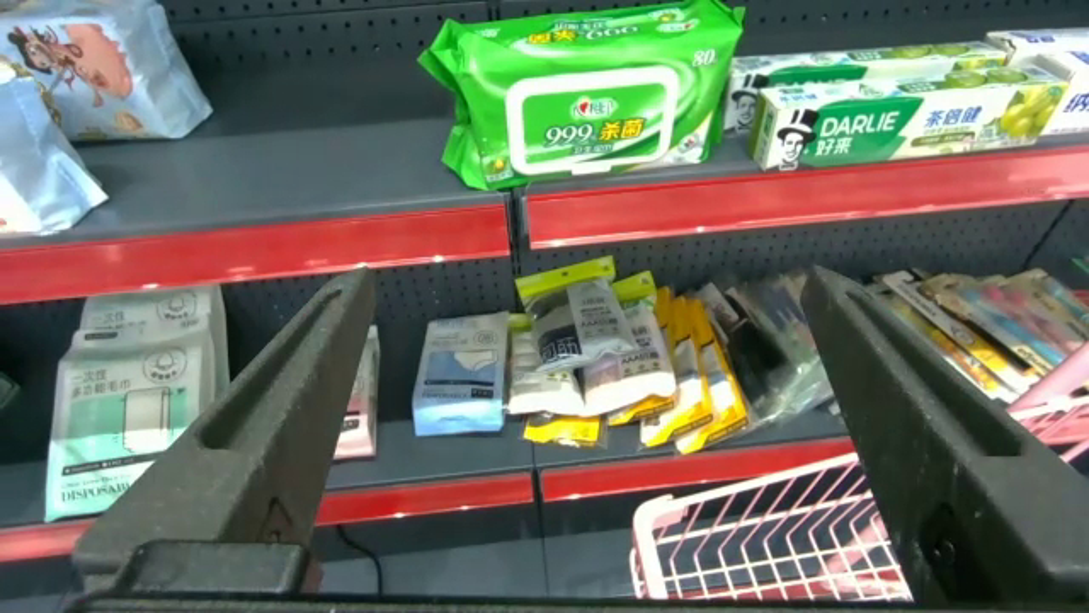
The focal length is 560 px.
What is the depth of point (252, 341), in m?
0.87
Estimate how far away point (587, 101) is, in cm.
37.3
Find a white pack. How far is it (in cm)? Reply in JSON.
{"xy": [51, 193], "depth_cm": 40.9}
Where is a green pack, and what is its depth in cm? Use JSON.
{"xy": [856, 121], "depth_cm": 41.3}
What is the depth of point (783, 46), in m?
0.65
